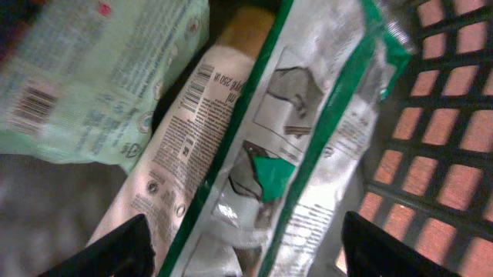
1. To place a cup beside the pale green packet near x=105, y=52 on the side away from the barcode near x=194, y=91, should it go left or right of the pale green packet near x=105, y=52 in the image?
left
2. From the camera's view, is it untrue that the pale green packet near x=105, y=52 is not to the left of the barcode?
yes
